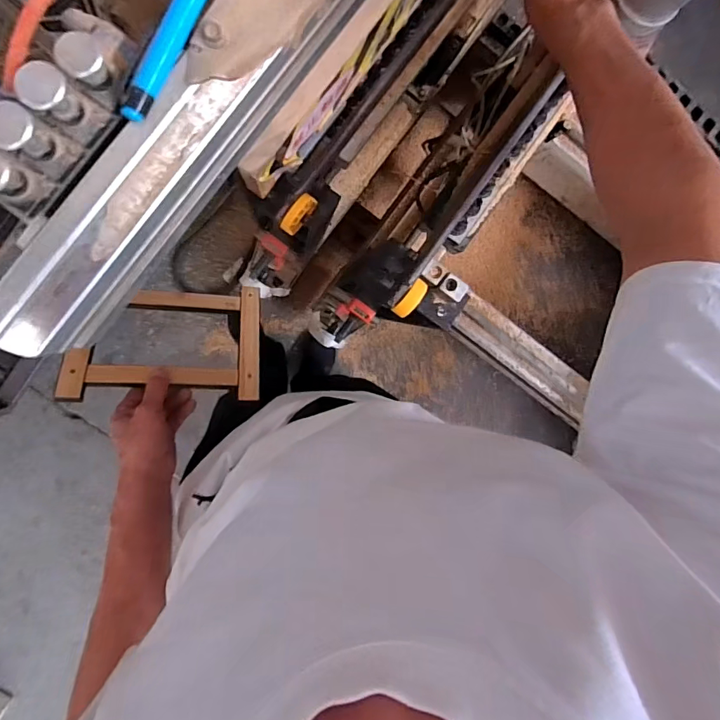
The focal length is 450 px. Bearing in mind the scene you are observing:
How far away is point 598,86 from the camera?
352mm

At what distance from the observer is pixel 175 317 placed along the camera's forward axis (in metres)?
1.44

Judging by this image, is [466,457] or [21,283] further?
[466,457]

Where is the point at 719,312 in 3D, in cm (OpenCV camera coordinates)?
(20.4, -2.9, 26.2)

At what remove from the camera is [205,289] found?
4.788ft

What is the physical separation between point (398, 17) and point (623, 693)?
51.1 cm

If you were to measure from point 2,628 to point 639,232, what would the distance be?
7.103ft

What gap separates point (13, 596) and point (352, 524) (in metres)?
1.91

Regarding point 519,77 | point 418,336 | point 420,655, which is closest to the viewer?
point 420,655

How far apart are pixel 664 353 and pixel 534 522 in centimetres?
12.1

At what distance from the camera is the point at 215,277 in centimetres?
146.3

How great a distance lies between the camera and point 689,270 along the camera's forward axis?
0.914 feet

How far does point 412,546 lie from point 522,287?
1.53 m

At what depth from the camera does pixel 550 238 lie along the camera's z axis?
159.4 centimetres

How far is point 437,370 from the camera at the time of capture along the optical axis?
159.1 cm

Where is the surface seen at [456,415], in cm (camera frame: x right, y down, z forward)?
(33.9, 18.3, 164.0)

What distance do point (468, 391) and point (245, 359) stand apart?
3.795 ft

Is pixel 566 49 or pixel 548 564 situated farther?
pixel 566 49

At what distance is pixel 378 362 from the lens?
1559 mm

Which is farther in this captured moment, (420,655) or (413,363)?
(413,363)

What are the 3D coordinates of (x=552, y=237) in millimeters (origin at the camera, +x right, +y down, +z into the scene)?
(690, -451, 1591)

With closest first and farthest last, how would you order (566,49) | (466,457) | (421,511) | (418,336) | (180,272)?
(421,511) < (466,457) < (566,49) < (180,272) < (418,336)

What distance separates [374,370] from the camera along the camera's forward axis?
1556 millimetres
